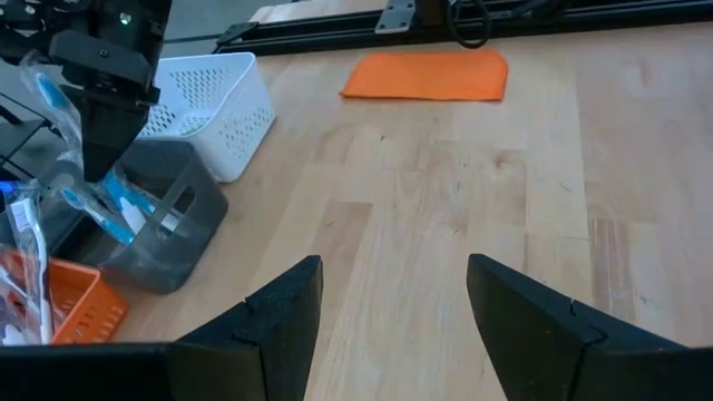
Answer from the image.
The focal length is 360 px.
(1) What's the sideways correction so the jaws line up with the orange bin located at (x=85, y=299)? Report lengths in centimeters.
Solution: left by 24.4
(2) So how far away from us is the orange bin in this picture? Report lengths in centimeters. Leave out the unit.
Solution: 30.4
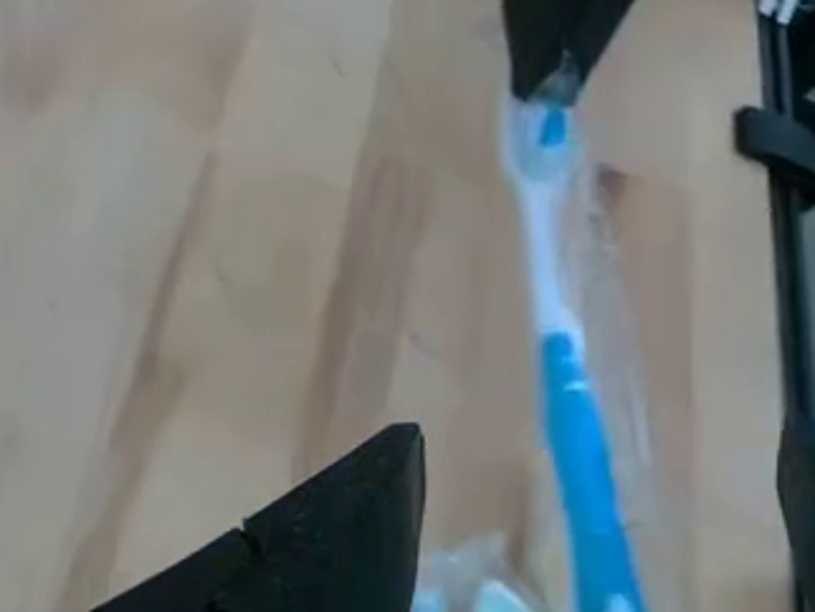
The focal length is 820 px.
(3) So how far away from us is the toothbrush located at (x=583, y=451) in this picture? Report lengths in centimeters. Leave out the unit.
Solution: 14.1
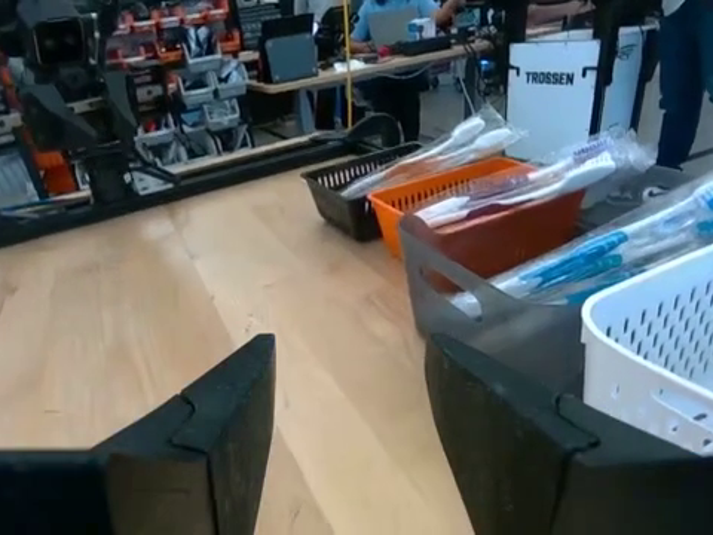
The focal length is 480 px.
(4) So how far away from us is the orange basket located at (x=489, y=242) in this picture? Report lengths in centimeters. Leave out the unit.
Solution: 36.3
